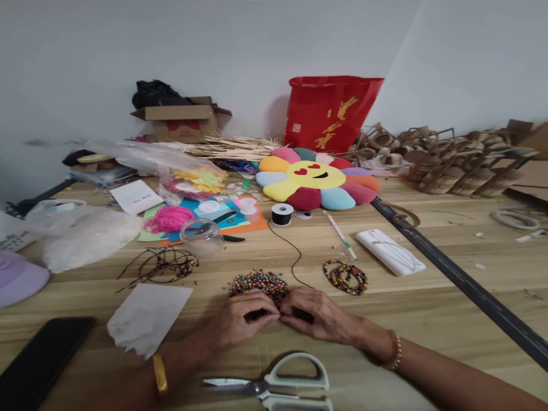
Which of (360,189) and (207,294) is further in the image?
(360,189)

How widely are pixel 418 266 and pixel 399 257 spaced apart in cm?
4.0

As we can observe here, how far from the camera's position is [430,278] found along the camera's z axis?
1.289ft

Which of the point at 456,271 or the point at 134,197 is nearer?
the point at 456,271

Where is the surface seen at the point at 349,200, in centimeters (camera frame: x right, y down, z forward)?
(24.4, -1.9, 58.4)

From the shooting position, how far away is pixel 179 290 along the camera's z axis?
343 mm

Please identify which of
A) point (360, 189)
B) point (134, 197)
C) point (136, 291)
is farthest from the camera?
point (360, 189)

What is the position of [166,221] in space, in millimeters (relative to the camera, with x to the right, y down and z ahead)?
(-278, 54, 447)

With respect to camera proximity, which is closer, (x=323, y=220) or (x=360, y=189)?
(x=323, y=220)

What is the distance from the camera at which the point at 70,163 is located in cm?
62.3

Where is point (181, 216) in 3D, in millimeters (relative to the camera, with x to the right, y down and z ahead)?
(-252, 39, 473)

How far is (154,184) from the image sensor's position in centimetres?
67.2

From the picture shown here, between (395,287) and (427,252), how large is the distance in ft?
0.58

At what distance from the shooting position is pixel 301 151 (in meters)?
0.79

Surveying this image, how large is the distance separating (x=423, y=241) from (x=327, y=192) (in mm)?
315

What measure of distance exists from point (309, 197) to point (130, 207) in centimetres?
54.6

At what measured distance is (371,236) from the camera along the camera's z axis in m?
0.46

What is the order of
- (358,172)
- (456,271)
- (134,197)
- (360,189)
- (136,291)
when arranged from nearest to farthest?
(136,291) → (456,271) → (134,197) → (360,189) → (358,172)

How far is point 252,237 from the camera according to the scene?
0.47 meters

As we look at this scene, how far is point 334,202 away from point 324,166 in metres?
0.28

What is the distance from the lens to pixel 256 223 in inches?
20.42

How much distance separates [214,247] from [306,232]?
249 mm

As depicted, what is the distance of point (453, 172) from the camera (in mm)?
643
